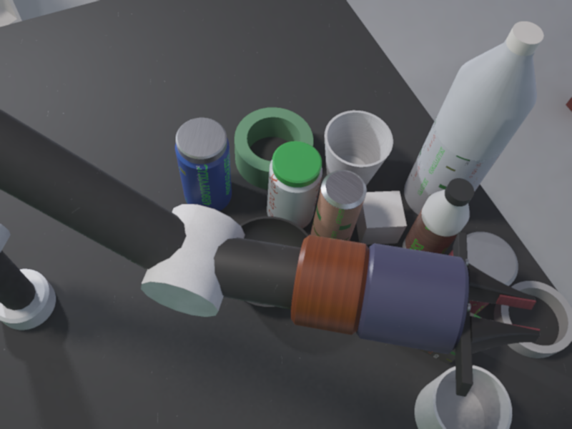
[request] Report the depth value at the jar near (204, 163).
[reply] 67 centimeters
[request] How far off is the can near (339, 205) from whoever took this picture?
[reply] 65 centimeters
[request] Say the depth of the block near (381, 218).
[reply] 74 centimeters
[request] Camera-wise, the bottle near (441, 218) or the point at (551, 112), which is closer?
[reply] the bottle near (441, 218)
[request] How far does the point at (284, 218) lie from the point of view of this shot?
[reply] 74 centimeters
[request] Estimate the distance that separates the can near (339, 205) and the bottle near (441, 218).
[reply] 12 centimeters
